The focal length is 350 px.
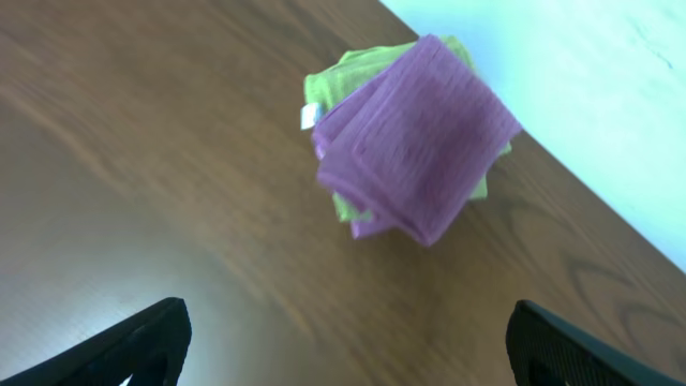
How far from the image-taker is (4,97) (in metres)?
0.311

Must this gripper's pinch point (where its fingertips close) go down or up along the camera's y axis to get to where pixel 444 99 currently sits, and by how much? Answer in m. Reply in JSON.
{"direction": "up", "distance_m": 0.112}

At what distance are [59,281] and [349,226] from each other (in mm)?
264

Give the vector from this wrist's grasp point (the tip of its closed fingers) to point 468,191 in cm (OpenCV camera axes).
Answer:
(10.4, -3.6, 19.7)

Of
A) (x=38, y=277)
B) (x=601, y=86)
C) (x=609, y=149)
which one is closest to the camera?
(x=38, y=277)

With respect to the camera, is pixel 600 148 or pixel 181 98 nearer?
pixel 181 98

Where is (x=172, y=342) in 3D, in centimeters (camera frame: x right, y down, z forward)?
(-4.4, 3.7, 8.7)

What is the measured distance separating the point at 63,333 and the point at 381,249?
29.4 centimetres

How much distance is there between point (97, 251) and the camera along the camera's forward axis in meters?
0.308

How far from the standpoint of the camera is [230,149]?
0.351 meters

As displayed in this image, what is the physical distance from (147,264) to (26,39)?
0.241m

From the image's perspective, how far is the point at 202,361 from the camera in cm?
31.2

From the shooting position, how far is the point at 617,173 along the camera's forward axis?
441 millimetres

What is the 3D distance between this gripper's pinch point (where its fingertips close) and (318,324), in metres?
0.266

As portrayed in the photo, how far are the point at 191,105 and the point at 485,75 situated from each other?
0.359 meters

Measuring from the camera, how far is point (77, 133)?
32.0 centimetres

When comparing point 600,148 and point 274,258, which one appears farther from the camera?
point 600,148

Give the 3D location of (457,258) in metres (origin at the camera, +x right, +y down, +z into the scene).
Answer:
(0.125, 0.073, 0.390)

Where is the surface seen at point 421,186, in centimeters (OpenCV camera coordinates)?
(6.0, -0.6, 27.7)

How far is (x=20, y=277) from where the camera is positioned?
29.1 centimetres

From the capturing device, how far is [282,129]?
368 millimetres

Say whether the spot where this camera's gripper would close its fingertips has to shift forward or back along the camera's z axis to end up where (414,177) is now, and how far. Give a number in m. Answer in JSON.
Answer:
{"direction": "forward", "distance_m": 0.180}

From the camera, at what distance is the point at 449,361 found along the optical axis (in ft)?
1.204

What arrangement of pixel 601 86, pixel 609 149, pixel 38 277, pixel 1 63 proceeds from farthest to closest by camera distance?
pixel 609 149 → pixel 601 86 → pixel 1 63 → pixel 38 277

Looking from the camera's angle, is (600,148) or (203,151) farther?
(600,148)

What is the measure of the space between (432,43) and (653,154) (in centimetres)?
31.2

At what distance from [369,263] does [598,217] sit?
0.321 metres
